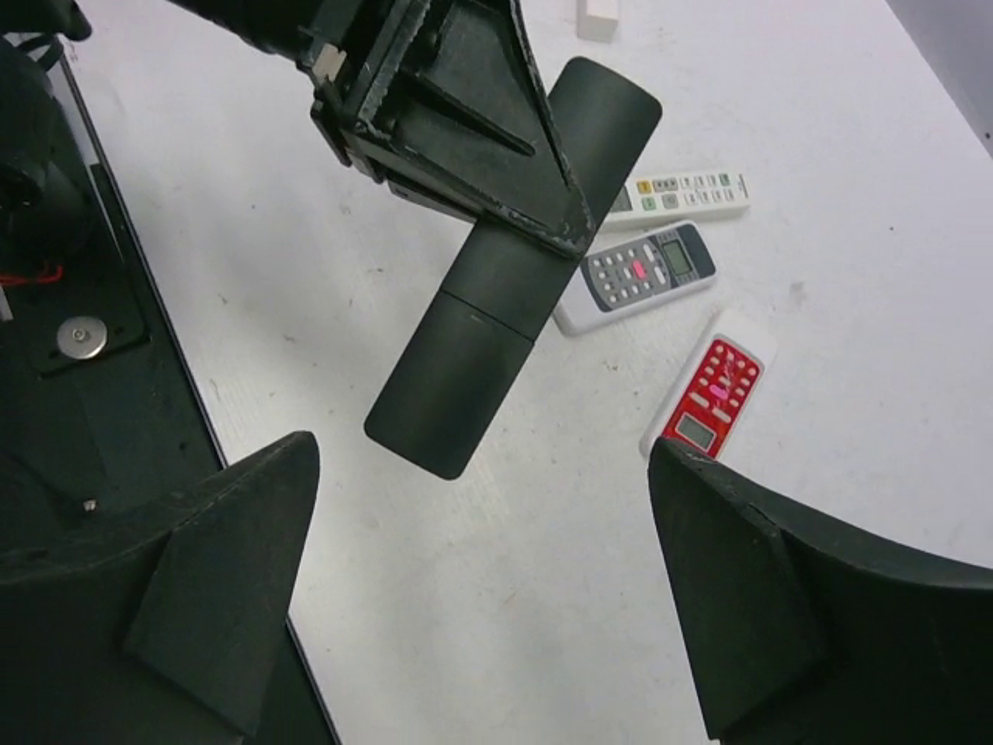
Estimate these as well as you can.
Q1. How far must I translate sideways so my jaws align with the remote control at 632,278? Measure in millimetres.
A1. Right: 104 mm.

